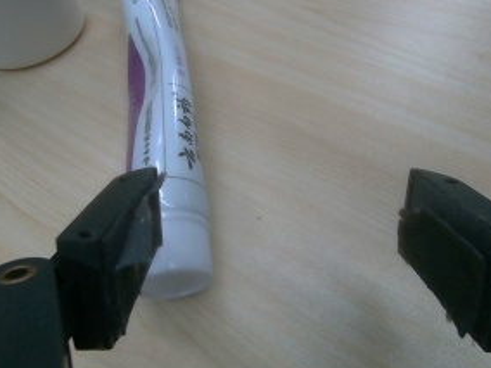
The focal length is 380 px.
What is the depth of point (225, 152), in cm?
16.7
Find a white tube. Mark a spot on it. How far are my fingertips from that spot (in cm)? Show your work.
Where the fingertips would meet: at (276, 187), depth ≈ 11.2 cm
White tube: at (165, 140), depth ≈ 13.2 cm
Forward = object depth - fingertip depth = 13.2 - 11.2 = 2.0 cm
Right of the fingertips ≈ -3.7 cm
Down from the fingertips ≈ -1.5 cm
Distance = √(forward² + right² + down²) = √(2.0² + (-3.7)² + (-1.5)²) = 4.5 cm
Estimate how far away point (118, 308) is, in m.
0.07
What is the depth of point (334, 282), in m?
0.13
